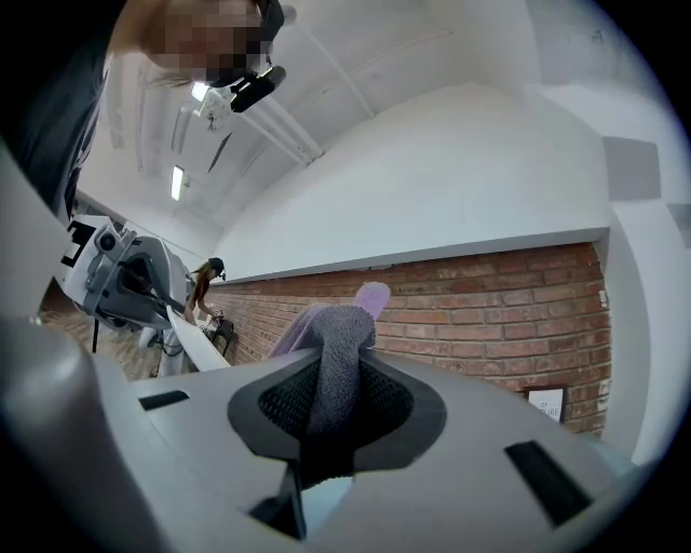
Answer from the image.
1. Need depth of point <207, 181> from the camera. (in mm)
2452 mm
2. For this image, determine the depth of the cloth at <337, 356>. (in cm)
8.4 cm
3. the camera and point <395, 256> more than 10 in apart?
Yes
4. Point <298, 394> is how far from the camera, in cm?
7.1 cm
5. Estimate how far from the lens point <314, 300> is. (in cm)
98.8 cm
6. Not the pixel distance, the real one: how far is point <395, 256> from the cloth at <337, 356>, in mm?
618 mm
